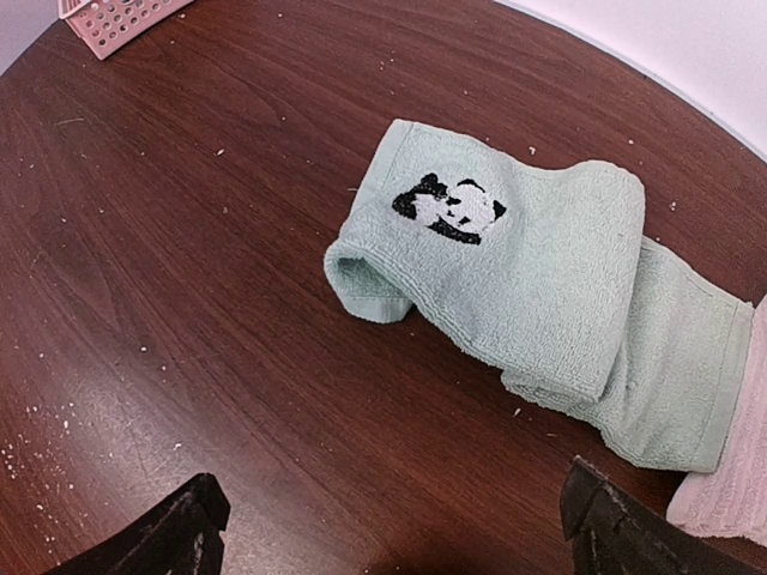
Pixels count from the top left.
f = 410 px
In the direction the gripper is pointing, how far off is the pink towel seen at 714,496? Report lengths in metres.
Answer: 0.021
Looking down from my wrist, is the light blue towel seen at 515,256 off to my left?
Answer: no
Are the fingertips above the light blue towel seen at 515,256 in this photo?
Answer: no
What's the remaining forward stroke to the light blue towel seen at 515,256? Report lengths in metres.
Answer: 0.143
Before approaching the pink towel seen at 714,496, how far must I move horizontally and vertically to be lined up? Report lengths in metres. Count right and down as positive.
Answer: [0.159, 0.064]
